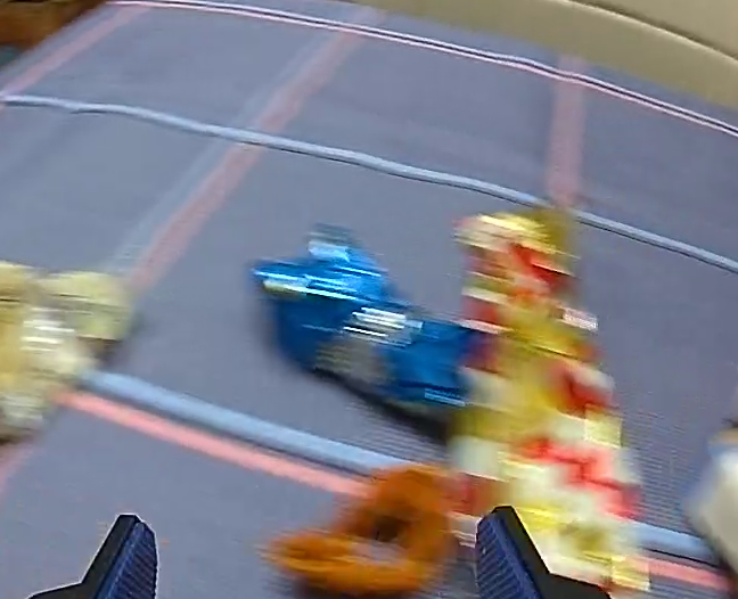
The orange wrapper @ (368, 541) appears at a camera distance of 18 cm.
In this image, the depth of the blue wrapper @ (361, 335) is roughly 21 cm.
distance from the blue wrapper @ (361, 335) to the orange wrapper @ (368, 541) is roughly 6 cm
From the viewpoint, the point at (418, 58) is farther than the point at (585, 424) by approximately 23 cm.
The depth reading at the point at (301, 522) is 19 cm.
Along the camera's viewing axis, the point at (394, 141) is 34 cm out.
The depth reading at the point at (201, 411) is 21 cm.
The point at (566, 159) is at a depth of 35 cm.
